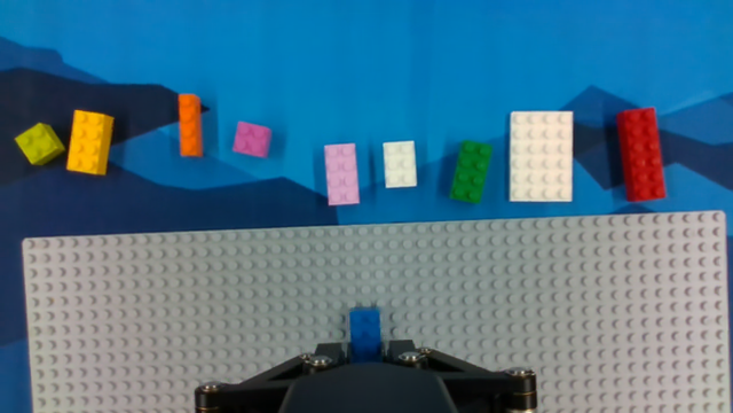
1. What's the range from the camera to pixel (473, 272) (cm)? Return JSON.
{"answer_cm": 28.5}
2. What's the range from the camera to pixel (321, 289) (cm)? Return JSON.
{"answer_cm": 28.5}
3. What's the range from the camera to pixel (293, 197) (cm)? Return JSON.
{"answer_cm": 28.6}
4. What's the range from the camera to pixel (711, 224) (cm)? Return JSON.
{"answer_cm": 28.2}
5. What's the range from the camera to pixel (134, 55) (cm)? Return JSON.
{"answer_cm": 28.5}
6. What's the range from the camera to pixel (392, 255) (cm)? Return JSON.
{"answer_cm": 28.3}
